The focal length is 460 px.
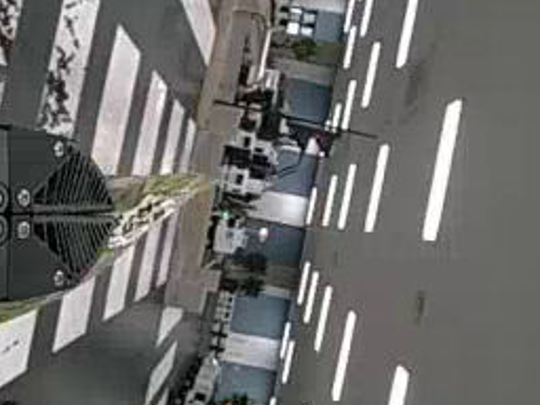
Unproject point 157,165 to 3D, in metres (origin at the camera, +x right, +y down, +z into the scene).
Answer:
(-1.173, -0.382, 4.724)

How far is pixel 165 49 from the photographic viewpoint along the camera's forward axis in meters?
4.23

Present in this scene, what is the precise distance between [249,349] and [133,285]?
397.72 inches

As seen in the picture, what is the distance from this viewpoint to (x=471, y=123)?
12.392 ft

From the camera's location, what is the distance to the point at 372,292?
18.610ft

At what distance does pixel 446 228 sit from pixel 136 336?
3601 mm

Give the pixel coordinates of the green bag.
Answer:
(163,195)

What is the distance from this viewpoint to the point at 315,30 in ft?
47.81

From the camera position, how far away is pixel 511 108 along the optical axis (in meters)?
3.15

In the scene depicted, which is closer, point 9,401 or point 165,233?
point 9,401

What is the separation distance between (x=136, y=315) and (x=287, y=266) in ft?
31.53

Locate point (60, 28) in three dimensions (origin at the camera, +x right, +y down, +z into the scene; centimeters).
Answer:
(-108.5, -89.9, 233.8)

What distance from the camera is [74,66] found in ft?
8.41

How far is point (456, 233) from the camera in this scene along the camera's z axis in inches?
141.40

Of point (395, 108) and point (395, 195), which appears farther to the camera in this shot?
point (395, 108)

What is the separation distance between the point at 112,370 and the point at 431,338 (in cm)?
305.7

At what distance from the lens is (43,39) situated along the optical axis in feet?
7.20

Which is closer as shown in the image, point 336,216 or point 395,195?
point 395,195
